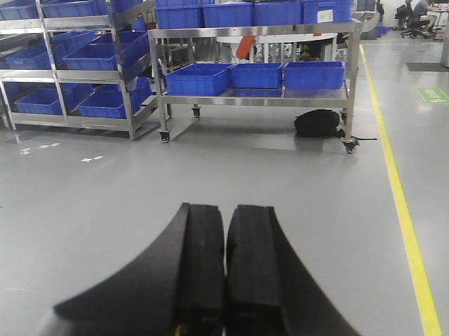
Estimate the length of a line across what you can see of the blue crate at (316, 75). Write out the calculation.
Real size: about 42.8 cm
Edges: (285, 75), (344, 75)
Apparent size = 344 - 285 = 59 px
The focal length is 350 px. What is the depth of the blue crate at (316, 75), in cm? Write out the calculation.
Depth = focal length * real size / apparent size = 350 * 42.8 / 59 = 253.9 cm
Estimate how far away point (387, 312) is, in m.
1.168
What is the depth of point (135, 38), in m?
3.017
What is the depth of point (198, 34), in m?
2.421
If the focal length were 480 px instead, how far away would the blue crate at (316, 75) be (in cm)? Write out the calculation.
Depth = focal length * real size / apparent size = 480 * 42.8 / 59 = 348.2 cm
